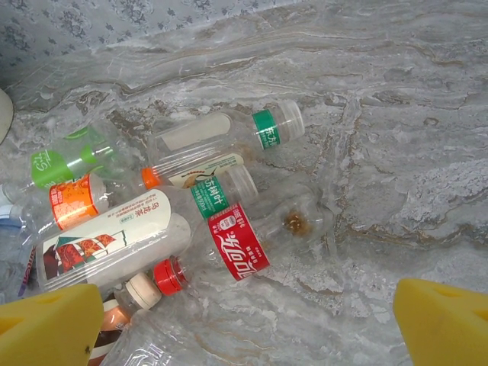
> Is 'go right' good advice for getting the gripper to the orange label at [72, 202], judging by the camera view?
no
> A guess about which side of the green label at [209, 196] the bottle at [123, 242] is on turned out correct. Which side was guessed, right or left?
left
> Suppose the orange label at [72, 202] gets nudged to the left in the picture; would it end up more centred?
no
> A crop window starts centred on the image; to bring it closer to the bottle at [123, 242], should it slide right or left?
left
